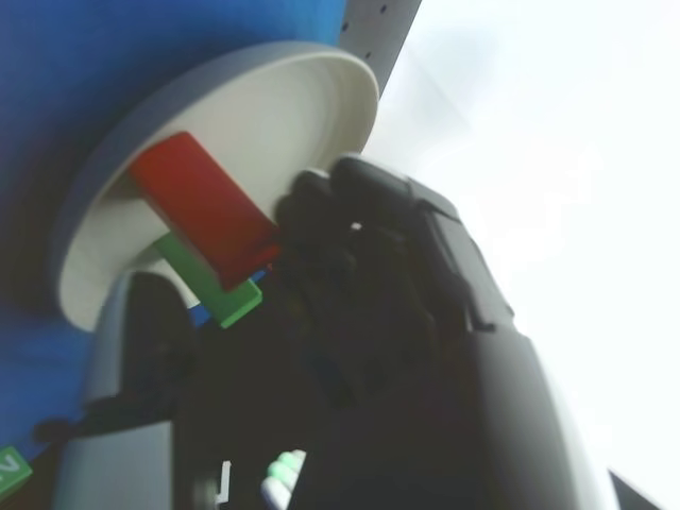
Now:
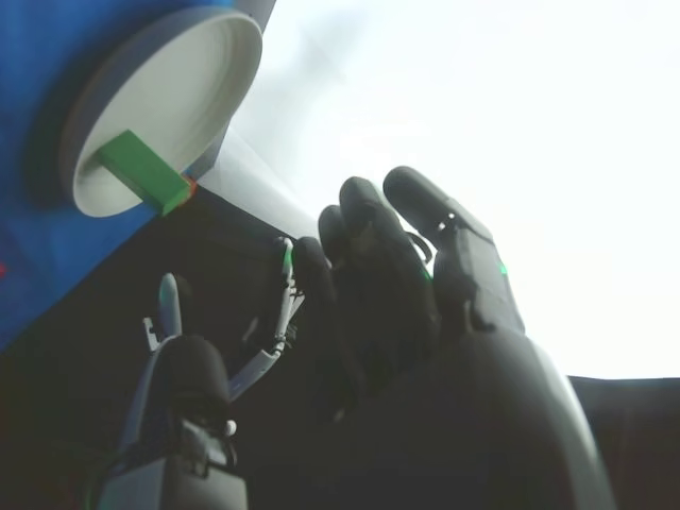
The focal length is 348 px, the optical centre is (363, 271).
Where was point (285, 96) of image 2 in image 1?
[409, 159]
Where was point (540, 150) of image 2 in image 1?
out of view
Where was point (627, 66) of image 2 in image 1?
out of view
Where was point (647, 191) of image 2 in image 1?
out of view
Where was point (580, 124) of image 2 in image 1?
out of view
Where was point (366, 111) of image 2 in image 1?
[517, 182]
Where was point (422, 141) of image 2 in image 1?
[603, 229]
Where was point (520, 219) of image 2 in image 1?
out of view
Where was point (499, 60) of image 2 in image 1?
out of view
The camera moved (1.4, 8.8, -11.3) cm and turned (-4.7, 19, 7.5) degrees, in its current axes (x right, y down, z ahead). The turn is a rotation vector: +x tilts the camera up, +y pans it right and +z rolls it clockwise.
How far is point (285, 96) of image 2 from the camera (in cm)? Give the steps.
Same point in image 1: (409, 159)
Lens distortion: small
Corrected for the turn = (409, 159) rotated by (4.7, -19, -7.5) degrees = (274, 126)
Parallax in y = 126 - 96 = 30 px
Pixels from centre = 126 - 271 = -145 px
Depth = (focal length * move down - pixels from centre * move ahead) / parallax = (348 * 8.8 - (-145) * (-11.3)) / 30 = (3062.4 - 1638.5) / 30 = 1423.9 / 30 = 47.5 cm
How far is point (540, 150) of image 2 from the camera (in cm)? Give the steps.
Same point in image 1: out of view, so can't triangulate
Depth by eye ≈ 41.4 cm
